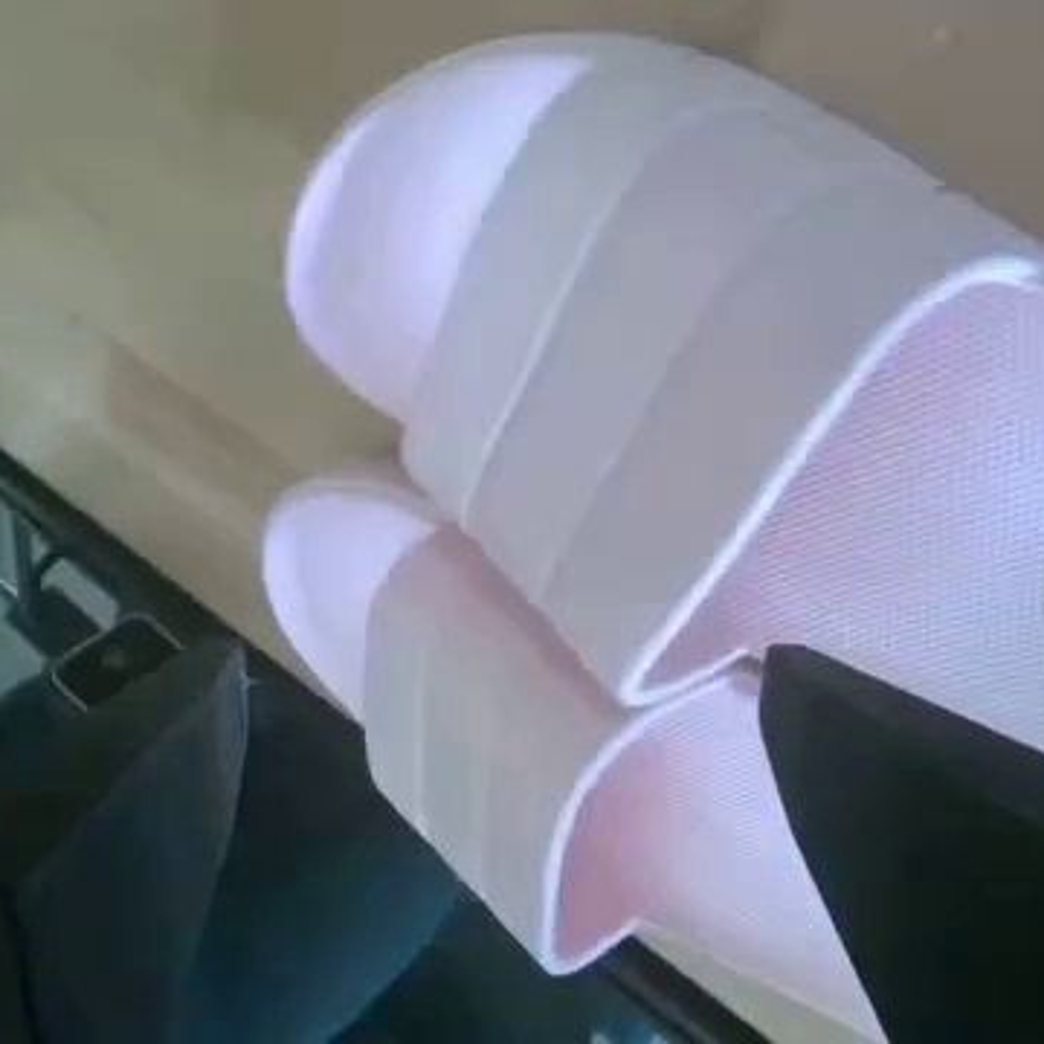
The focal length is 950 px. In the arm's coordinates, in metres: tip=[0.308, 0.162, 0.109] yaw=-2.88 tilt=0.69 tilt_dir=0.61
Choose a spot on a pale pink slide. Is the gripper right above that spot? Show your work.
Pale pink slide: at (787, 410)
Where the gripper would land: (708, 504)
Offset right in the picture ≈ 0.008 m
Offset up in the picture ≈ 0.017 m
Picture right, in the arm's axes = (cos(yaw), sin(yaw)) = (cos(-2.88), sin(-2.88)) = (-0.966, -0.259)
Picture up, in the arm's axes = (-sin(yaw), cos(yaw)) = (0.259, -0.966)
Move = offset right * picture right + offset up * picture up = 0.008 * (-0.966, -0.259) + 0.017 * (0.259, -0.966) = (-0.003, -0.018) m
Target = tip + move = (0.308, 0.162) + (-0.003, -0.018) = (0.305, 0.144) m
Length of the move = sqrt((-0.003)^2 + (-0.018)^2) = 0.018 m
Lined up (within 0.02 m)? 0.018 < 0.02, so yes
